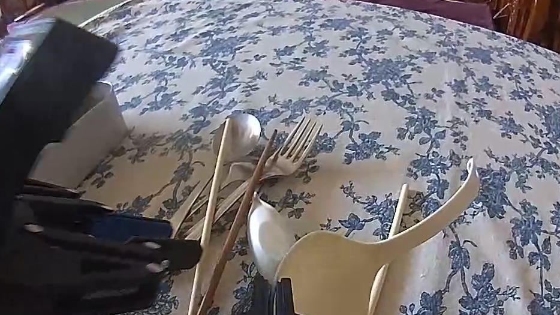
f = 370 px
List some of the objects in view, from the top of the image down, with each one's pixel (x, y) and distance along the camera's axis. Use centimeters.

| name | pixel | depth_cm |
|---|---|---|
| metal spoon | [244, 132] | 31.5 |
| metal fork | [288, 158] | 31.5 |
| metal spoon | [270, 236] | 24.0 |

